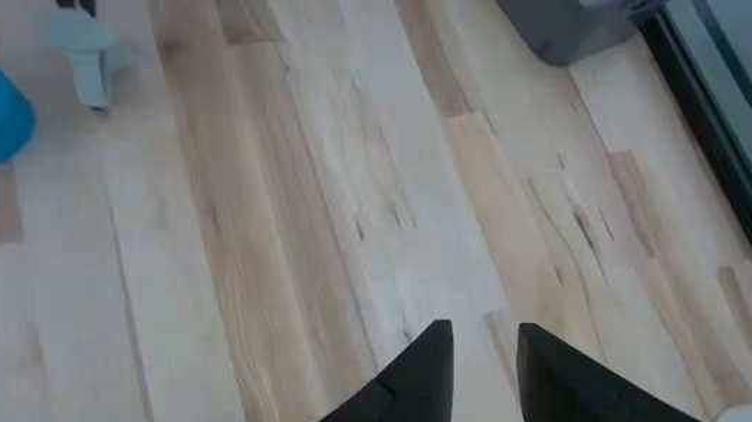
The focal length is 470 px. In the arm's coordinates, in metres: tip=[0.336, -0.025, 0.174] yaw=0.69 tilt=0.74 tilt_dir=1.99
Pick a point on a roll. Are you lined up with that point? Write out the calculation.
Roll: pixel (7, 119)
Going straight down, the gripper lands at: (384, 394)
Offset right in the image: about -0.220 m
Offset up in the image: about 0.142 m
Image right, in the arm's axes = (cos(yaw), sin(yaw)) = (cos(0.69), sin(0.69)) = (0.771, 0.637)
Image up, in the arm's axes = (-sin(yaw), cos(yaw)) = (-0.637, 0.771)
Move = offset right * image right + offset up * image up = -0.220 * (0.771, 0.637) + 0.142 * (-0.637, 0.771) = (-0.260, -0.031) m
New position = tip + move = (0.336, -0.025) + (-0.260, -0.031) = (0.076, -0.056) m
Length of the move = sqrt((-0.260)^2 + (-0.031)^2) = 0.262 m
Lined up (within 0.02 m)? 0.262 >= 0.02, so no
